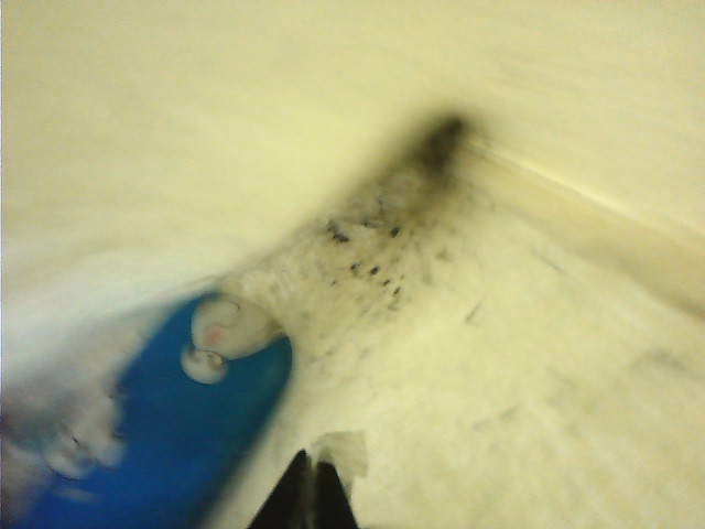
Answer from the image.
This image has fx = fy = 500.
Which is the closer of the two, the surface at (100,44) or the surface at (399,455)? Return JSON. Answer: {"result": "surface at (399,455)"}
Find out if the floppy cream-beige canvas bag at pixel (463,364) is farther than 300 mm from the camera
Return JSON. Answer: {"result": false}
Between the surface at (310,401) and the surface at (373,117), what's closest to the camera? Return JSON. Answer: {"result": "surface at (310,401)"}
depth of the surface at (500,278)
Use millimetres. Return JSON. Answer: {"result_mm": 265}
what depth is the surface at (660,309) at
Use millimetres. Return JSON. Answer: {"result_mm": 276}
